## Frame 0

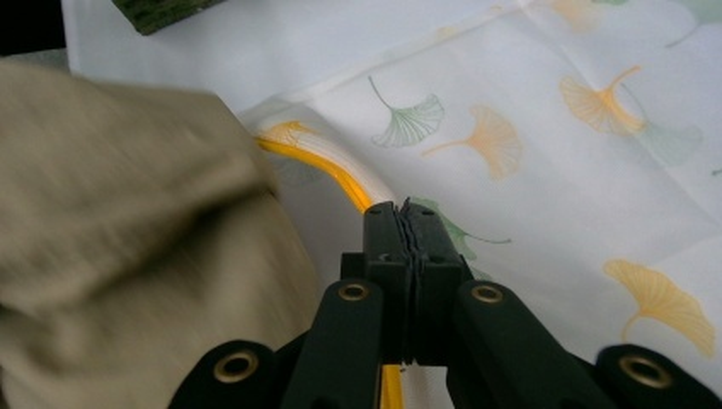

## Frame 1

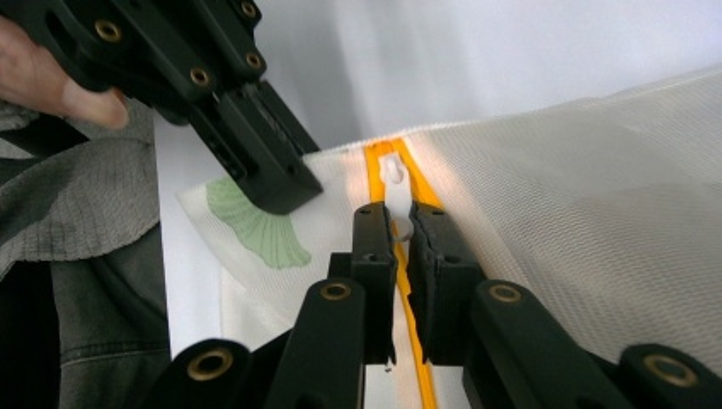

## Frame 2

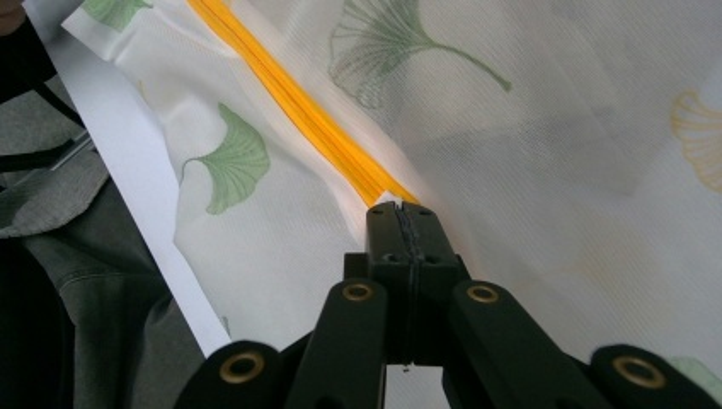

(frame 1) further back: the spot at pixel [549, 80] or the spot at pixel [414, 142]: spot at pixel [549, 80]
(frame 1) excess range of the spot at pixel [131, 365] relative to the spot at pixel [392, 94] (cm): 9.6
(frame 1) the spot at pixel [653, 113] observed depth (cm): 14.5
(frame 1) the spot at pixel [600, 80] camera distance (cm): 15.4
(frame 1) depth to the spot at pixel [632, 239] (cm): 12.2
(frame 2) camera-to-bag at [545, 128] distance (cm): 17.3
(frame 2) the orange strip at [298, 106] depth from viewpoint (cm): 18.0
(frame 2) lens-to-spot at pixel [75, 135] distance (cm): 119.0
